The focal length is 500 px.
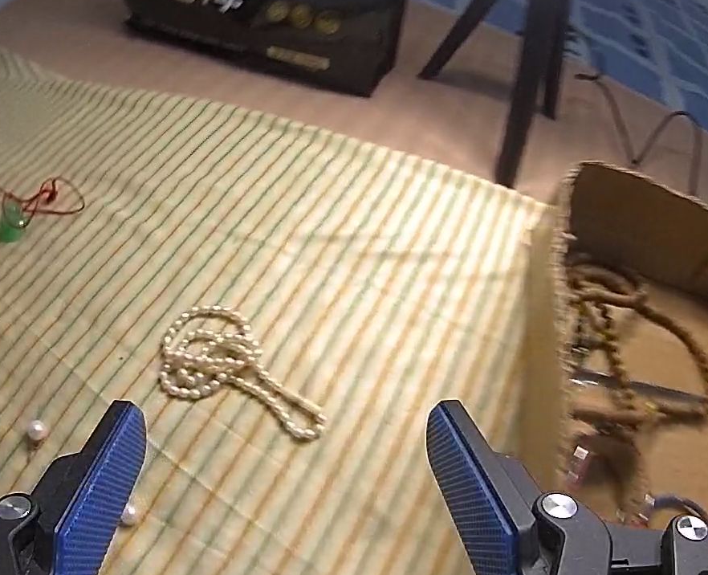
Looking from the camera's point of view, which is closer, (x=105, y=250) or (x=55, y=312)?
(x=55, y=312)

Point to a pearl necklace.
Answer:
(226, 359)

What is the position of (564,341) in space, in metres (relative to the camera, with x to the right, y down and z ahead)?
(0.077, 0.019, 0.167)

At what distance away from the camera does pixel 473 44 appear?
427mm

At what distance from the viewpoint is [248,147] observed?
29.1 cm

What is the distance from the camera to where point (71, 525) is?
0.211 ft

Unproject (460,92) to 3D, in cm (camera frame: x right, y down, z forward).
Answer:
(8.9, -15.5, 37.1)

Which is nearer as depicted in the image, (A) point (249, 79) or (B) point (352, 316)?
(B) point (352, 316)

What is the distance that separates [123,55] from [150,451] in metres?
0.322

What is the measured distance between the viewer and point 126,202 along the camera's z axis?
0.834ft

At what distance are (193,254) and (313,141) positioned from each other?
11.2 cm

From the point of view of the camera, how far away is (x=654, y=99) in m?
0.468

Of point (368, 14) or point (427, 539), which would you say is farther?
point (368, 14)

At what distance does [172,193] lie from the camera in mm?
262

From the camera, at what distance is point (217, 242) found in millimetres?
247

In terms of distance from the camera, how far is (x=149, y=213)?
0.829 feet

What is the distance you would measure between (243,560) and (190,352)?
0.308ft

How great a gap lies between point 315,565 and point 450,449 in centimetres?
10.5
